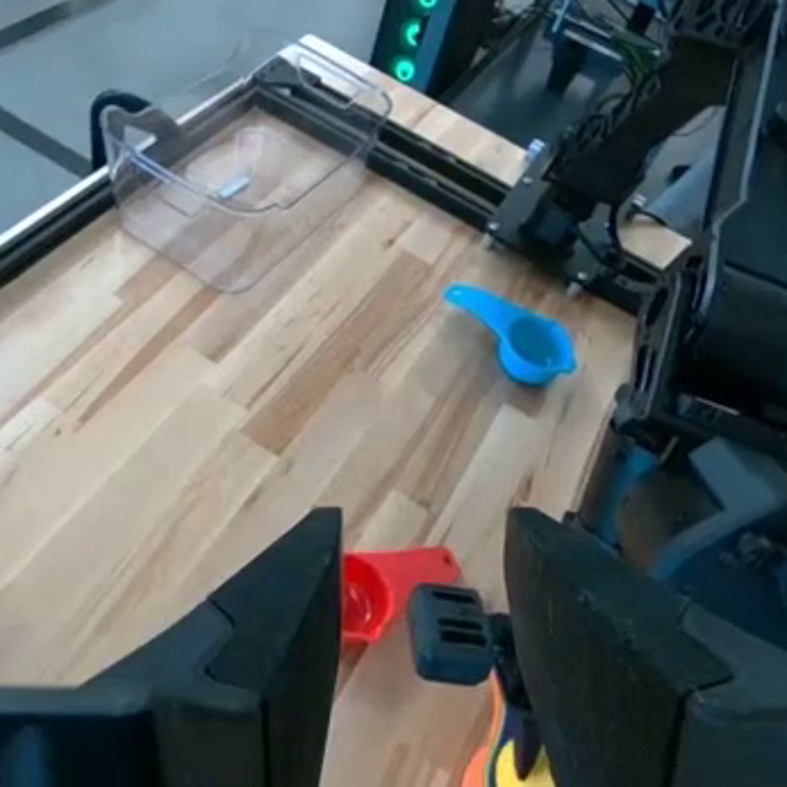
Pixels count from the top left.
Q: Is the red cup at [367, 597] to your left, gripper-wise? Yes or no?
A: yes
Q: How far is the red cup at [367, 597] displaced vertically from the end effector's aim, in the end effector frame?
A: down: 9.6 inches
Q: would 5.6 inches of forward travel leave the gripper short of the red cup at [367, 597]
Yes or no?
A: yes
